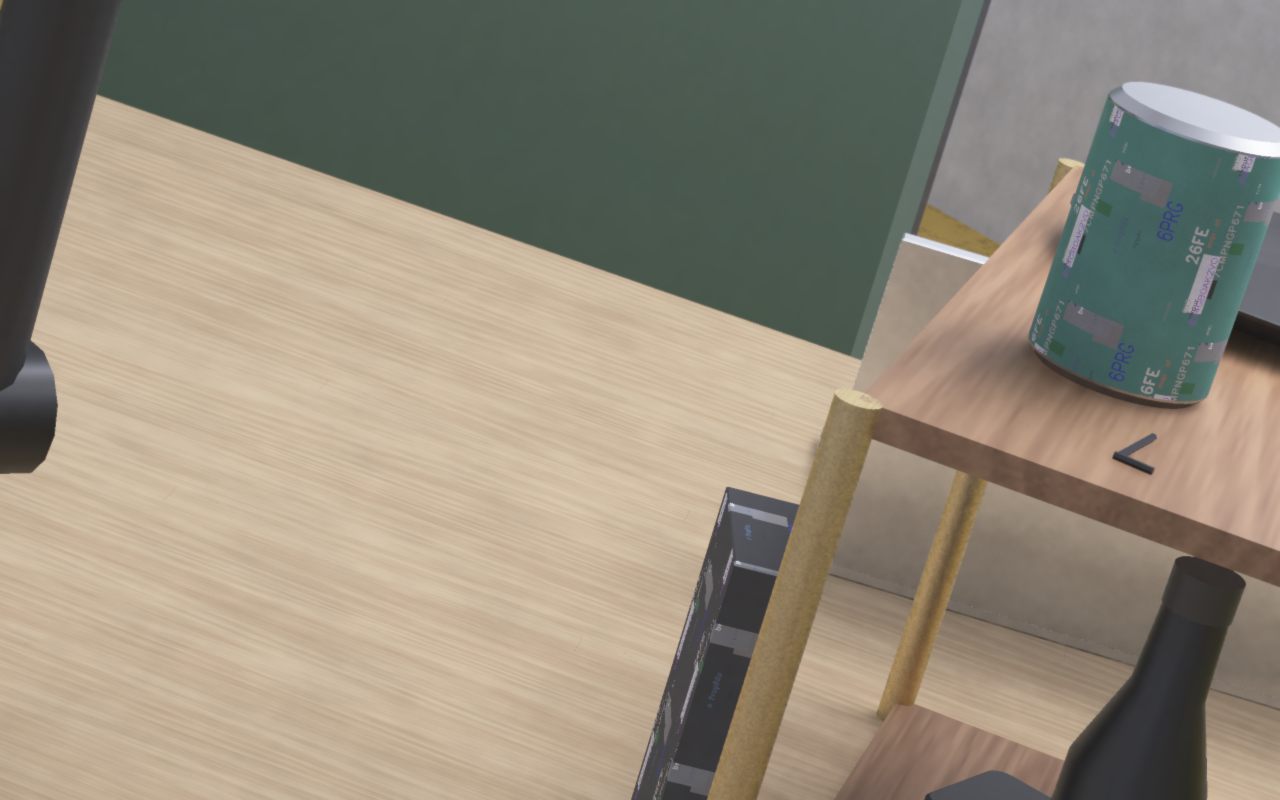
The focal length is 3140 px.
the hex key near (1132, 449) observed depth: 1.14 m.
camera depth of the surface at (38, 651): 1.47 m.
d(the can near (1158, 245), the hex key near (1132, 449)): 0.09 m.
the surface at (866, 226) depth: 2.58 m.
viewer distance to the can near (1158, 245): 1.18 m.
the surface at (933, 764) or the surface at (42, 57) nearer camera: The surface at (42, 57).
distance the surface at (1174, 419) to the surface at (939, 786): 0.42 m.
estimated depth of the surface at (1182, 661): 1.27 m.
